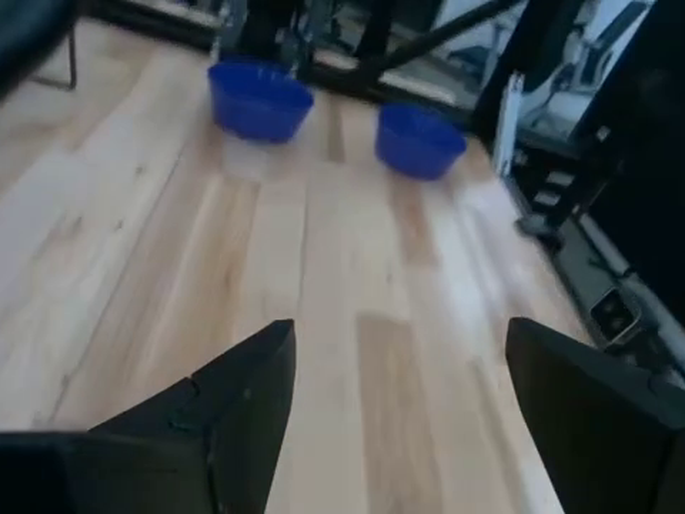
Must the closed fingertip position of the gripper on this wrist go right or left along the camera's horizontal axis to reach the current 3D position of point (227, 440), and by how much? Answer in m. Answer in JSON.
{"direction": "left", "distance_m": 0.032}

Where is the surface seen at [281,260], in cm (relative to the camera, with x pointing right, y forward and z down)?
(-4.8, 37.4, 0.3)

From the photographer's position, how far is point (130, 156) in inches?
16.59

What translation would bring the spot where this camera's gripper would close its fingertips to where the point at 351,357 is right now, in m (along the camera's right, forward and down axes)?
(-0.009, 0.210, 0.049)

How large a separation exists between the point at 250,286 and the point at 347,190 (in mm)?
188

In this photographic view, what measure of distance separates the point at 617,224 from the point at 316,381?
276.4 centimetres

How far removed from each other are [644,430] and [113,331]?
0.926ft

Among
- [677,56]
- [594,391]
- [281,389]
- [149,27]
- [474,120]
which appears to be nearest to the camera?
[594,391]

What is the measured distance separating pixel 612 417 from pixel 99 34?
0.708 m

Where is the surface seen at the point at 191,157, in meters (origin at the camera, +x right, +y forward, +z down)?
(-0.143, 0.447, -0.094)

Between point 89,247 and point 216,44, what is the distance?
432 millimetres

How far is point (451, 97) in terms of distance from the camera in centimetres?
78.7

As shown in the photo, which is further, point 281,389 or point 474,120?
point 474,120

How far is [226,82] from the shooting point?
0.538 meters

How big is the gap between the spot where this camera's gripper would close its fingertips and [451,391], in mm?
233

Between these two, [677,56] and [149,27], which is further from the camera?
[677,56]

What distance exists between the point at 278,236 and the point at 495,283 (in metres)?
0.213

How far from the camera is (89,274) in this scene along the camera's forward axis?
1.008 ft

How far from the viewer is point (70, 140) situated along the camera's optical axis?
0.411m

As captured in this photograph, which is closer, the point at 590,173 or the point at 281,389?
the point at 281,389

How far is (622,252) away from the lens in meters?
2.488

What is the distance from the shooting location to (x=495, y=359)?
0.360m

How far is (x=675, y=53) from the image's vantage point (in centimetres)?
223.7

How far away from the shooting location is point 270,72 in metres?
0.559

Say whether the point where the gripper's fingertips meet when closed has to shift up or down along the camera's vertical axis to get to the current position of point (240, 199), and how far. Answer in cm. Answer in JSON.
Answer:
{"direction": "up", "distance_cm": 7.2}

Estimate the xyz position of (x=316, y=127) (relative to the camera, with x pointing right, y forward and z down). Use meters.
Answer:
(-0.032, 0.584, -0.162)

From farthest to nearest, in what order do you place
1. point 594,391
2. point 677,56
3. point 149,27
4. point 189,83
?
point 677,56 > point 149,27 > point 189,83 > point 594,391
